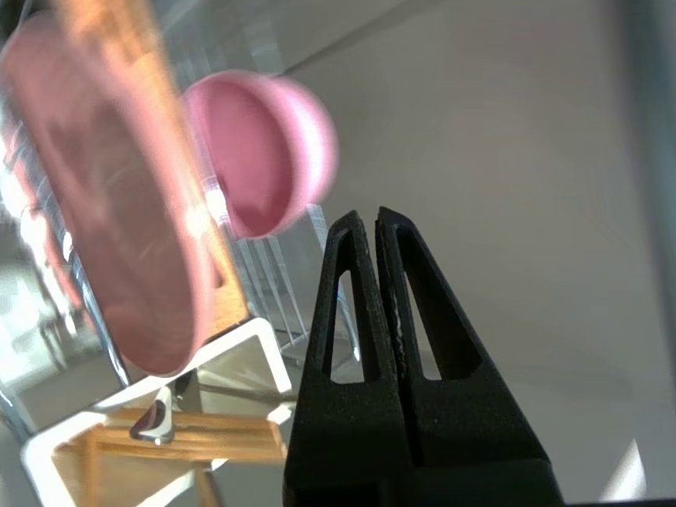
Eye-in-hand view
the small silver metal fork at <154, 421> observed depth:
32.0 centimeters
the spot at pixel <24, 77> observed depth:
29.5 centimeters
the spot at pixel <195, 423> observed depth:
32.4 centimeters
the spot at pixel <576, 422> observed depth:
42.5 centimeters
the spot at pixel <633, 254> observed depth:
34.3 centimeters
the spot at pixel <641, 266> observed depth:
34.2 centimeters
